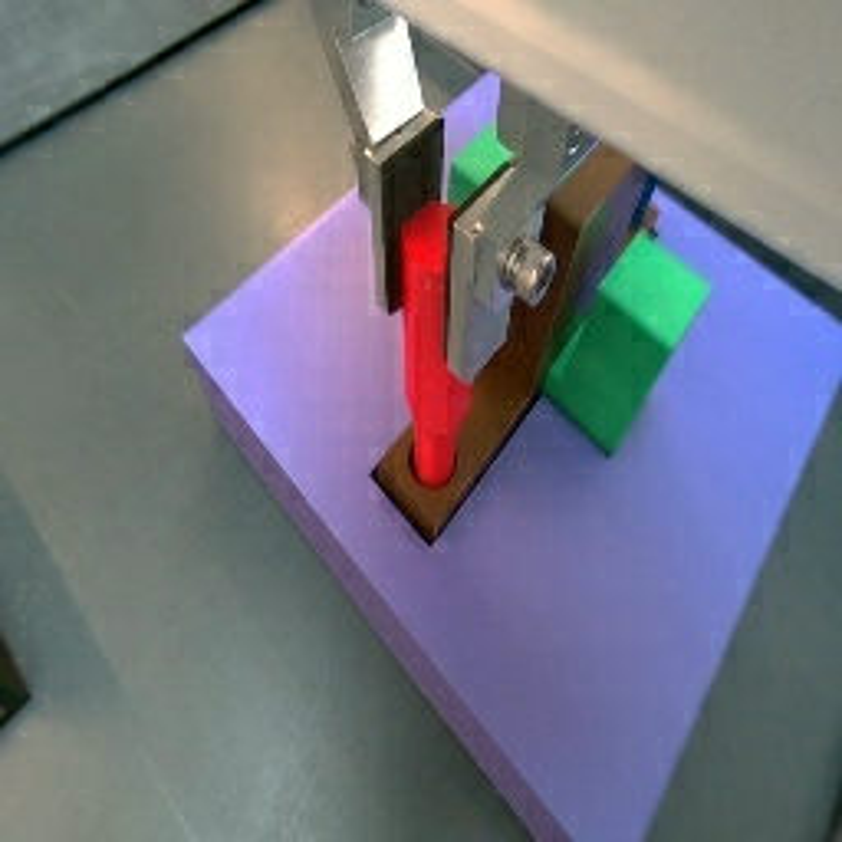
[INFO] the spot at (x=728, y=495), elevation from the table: 54 millimetres
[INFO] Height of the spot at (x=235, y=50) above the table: 0 millimetres
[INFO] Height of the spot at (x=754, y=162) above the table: 204 millimetres
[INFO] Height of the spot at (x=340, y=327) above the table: 53 millimetres
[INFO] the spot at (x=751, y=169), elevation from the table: 204 millimetres
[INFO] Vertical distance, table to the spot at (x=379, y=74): 166 millimetres
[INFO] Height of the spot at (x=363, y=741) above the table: 0 millimetres
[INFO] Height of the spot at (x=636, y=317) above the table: 108 millimetres
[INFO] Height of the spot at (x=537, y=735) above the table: 54 millimetres
